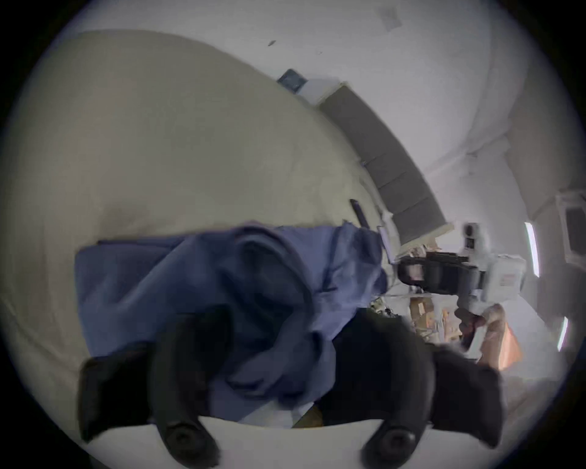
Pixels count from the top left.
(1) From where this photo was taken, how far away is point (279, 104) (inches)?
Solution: 18.2 inches, roughly.
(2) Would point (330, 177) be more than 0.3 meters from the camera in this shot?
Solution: yes
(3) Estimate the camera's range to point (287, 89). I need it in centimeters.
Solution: Depth: 73.7 centimeters.
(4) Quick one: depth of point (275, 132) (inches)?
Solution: Roughly 13.1 inches from the viewpoint.
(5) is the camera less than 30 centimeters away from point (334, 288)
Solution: yes
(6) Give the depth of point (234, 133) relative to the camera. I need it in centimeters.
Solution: Approximately 23.2 centimeters.
